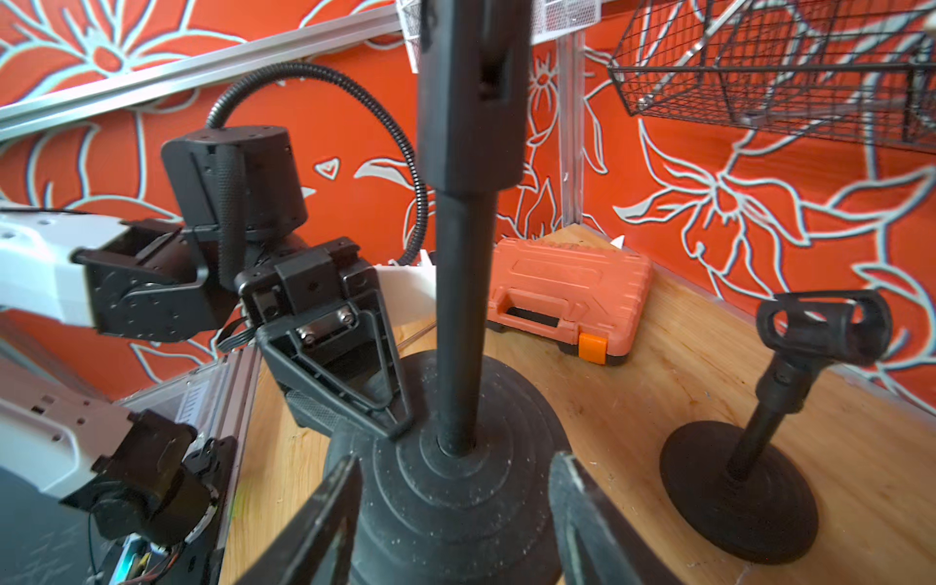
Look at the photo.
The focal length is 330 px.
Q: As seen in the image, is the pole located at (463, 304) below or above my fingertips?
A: above
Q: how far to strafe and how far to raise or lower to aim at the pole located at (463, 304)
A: right 0.1 cm, up 4.3 cm
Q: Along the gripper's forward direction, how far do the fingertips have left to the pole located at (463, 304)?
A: 1.5 cm
